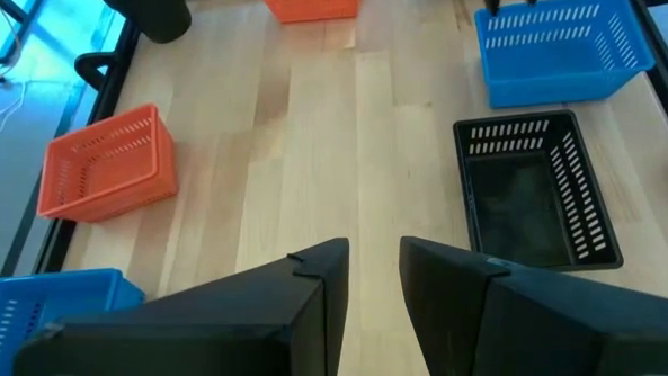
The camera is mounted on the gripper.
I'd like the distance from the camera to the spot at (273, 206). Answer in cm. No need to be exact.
Its depth is about 44 centimetres.

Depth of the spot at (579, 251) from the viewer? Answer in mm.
335 millimetres.

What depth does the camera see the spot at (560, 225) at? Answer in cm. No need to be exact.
The depth is 36 centimetres.

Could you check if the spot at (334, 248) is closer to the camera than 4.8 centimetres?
No

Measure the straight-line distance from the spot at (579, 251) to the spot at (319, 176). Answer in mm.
Looks like 282 millimetres.

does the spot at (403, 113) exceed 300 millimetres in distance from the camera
Yes

